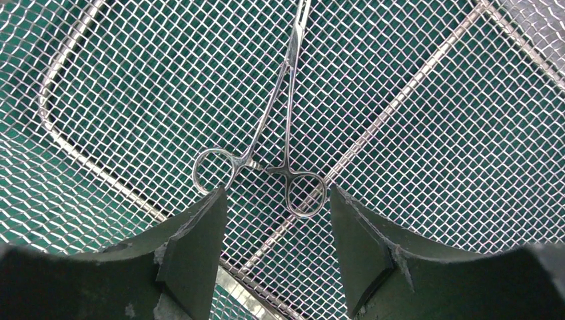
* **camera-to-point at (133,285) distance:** 56 millimeters
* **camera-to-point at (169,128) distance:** 162 millimeters
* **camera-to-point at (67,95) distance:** 159 millimeters
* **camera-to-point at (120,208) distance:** 172 millimeters
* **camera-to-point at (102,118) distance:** 163 millimeters
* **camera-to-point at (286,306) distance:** 187 millimeters
